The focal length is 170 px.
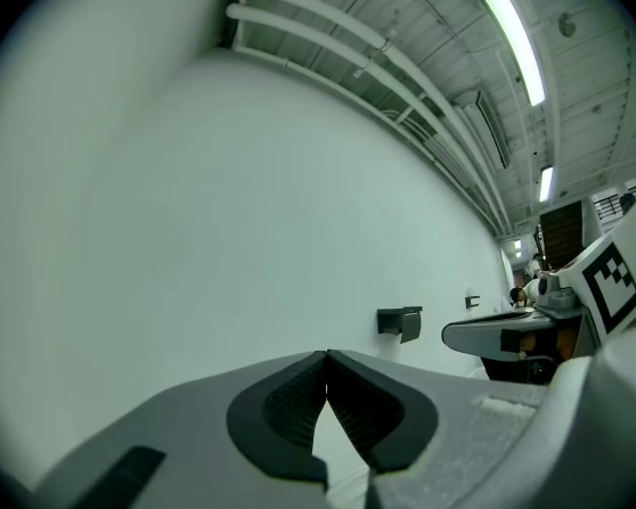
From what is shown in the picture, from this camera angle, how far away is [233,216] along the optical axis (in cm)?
48.6

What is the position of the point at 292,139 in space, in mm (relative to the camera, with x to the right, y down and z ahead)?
(-117, -510, 686)

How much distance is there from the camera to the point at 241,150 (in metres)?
0.556

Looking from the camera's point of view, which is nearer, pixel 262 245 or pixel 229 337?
pixel 229 337

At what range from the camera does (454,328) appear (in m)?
0.131

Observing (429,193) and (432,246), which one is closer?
(432,246)

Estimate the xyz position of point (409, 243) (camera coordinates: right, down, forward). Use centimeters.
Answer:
(50.5, -6.7, 87.6)

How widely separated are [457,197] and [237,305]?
8.374 feet

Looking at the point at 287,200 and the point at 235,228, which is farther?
the point at 287,200

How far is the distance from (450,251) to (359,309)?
1.097m

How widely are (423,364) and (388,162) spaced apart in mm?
1242

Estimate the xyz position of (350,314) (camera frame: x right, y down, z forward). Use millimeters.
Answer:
(113, 213, 577)

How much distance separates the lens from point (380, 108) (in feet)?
3.985

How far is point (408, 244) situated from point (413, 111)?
1222 millimetres

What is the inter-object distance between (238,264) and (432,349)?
3.342 feet

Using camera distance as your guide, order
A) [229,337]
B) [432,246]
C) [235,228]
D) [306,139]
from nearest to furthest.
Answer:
[229,337], [235,228], [306,139], [432,246]

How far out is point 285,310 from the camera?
48.1cm

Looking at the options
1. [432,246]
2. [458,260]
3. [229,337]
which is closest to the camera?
[229,337]

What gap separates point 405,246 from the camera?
33.20 inches

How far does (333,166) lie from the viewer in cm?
75.3

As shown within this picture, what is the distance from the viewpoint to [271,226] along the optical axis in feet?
1.759

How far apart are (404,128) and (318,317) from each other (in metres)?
1.685

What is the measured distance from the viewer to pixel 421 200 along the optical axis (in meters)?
1.114
